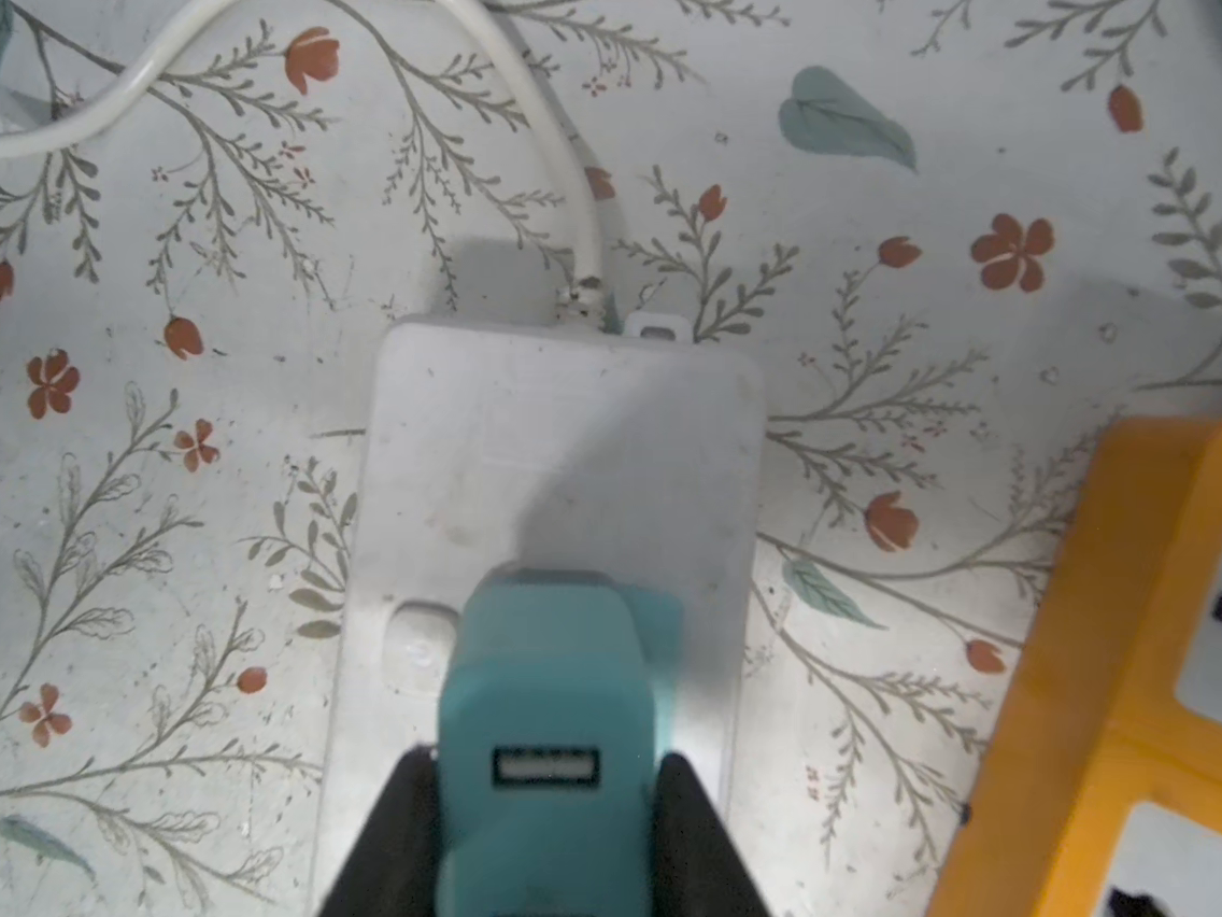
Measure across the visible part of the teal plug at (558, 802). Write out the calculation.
Actual size ≈ 2.4 cm
Edges: (440, 793), (650, 810)
Size in the image = √((650 − 440)² + (810 − 793)²) = 211 px
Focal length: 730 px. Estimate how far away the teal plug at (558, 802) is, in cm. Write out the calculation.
Depth = focal length × actual size / size in the image = 730 × 2.4 / 211 = 8.3 cm
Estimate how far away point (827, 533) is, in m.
0.16
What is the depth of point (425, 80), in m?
0.18
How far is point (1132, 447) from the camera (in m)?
0.14
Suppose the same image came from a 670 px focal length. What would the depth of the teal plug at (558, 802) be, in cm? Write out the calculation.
Depth = focal length × actual size / size in the image = 670 × 2.4 / 211 = 7.6 cm
